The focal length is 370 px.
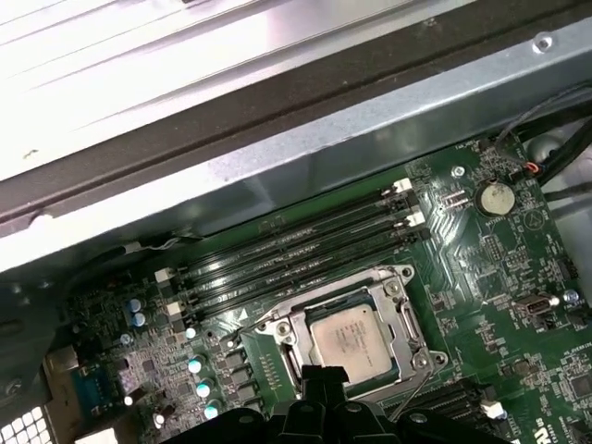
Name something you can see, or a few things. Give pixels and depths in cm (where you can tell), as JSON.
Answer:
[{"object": "thin wire lever", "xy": [415, 389]}, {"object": "cpu cover", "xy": [278, 341], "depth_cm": 21.8}]

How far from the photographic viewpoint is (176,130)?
78 millimetres

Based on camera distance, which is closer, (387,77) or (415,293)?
(387,77)

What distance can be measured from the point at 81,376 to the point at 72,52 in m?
0.221

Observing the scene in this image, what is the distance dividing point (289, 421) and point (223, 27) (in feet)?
0.834

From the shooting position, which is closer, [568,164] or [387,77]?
[387,77]

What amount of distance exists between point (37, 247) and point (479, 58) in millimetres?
105

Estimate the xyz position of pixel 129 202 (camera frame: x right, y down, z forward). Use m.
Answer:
(-0.036, -0.005, 0.079)

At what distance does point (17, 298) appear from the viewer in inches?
6.33

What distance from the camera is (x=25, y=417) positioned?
0.178 metres

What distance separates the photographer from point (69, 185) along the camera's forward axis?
7.8 cm

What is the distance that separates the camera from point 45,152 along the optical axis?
0.260 m

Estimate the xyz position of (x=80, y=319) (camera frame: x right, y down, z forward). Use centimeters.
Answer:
(-13.5, 5.8, 22.6)

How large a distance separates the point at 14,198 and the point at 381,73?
0.084 metres

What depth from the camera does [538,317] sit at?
21.6 cm

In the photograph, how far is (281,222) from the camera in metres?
0.225

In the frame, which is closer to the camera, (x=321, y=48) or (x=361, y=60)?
(x=361, y=60)

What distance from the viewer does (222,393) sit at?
22.2 cm
